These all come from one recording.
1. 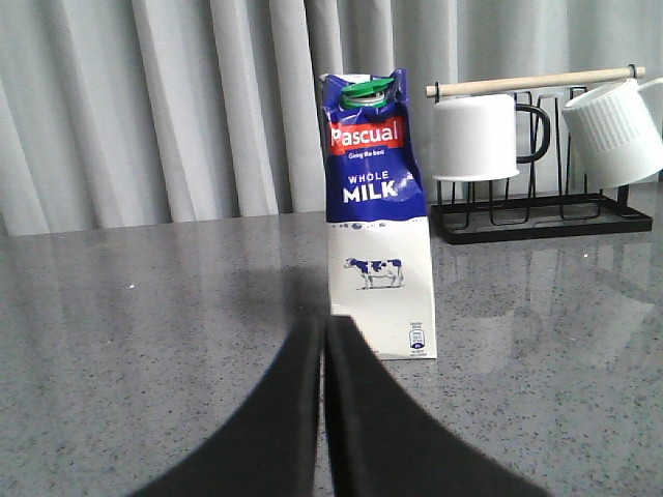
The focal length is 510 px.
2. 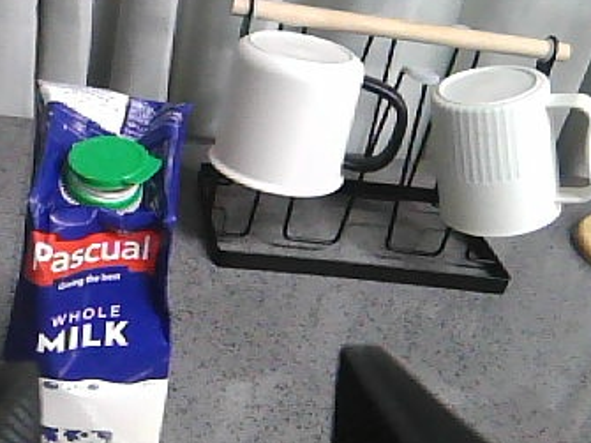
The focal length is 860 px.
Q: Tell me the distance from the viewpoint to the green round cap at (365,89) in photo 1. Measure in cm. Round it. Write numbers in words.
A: Thirty-two centimetres.
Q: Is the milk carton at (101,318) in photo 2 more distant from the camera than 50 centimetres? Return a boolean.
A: False
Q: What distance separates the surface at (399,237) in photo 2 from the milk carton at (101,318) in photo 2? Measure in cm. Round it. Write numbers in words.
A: Forty-one centimetres.
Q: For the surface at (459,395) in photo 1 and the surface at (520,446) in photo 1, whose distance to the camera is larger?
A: The surface at (459,395) in photo 1.
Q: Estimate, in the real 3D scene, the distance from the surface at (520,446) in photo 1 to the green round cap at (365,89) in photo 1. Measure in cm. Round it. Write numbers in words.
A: Twenty-two centimetres.
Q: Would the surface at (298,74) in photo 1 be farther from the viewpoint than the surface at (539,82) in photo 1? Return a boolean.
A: True
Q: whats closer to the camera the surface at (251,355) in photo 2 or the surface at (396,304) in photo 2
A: The surface at (251,355) in photo 2.
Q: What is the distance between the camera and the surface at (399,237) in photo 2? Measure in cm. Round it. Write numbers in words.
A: Seventy-one centimetres.
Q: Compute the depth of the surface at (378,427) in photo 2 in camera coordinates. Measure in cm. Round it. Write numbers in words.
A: Ten centimetres.
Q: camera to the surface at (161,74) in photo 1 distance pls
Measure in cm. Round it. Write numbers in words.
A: Seventy-two centimetres.
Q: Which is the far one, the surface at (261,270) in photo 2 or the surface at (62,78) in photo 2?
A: The surface at (62,78) in photo 2.
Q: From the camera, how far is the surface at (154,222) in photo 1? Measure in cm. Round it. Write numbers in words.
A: Eighty-two centimetres.
